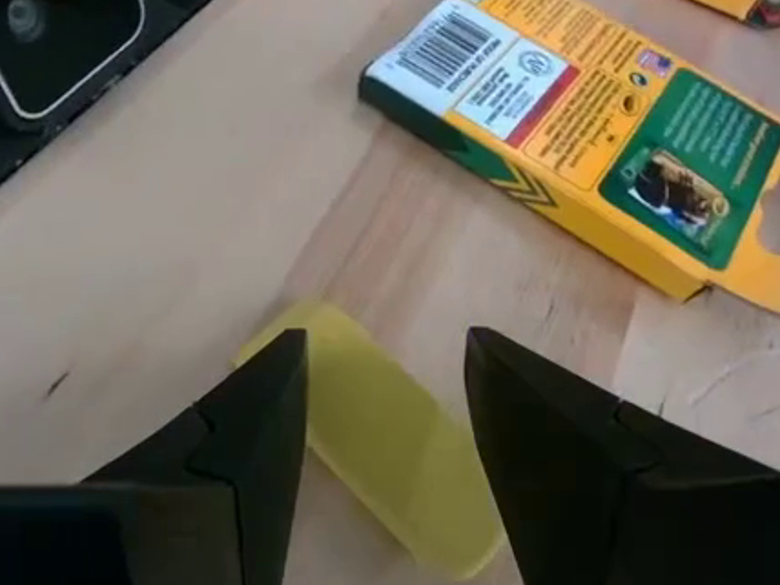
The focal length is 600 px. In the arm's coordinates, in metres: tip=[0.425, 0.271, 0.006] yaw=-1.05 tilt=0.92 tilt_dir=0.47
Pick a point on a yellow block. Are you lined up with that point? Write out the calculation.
Yellow block: at (389, 438)
Spot straight below the gripper: (390, 375)
Error right in the picture ≈ -0.001 m
Error up in the picture ≈ -0.012 m
Picture right, in the arm's axes = (cos(yaw), sin(yaw)) = (cos(-1.05), sin(-1.05)) = (0.498, -0.867)
Picture up, in the arm's axes = (-sin(yaw), cos(yaw)) = (0.867, 0.498)
Move = error right × picture right + error up × picture up = -0.001 × (0.498, -0.867) + (-0.012) × (0.867, 0.498) = (-0.011, -0.005) m
Target = tip + move = (0.425, 0.271) + (-0.011, -0.005) = (0.414, 0.266) m
Length of the move = √((-0.011)² + (-0.005)²) = 0.012 m
Lined up (within 0.02 m)? 0.012 < 0.02, so yes
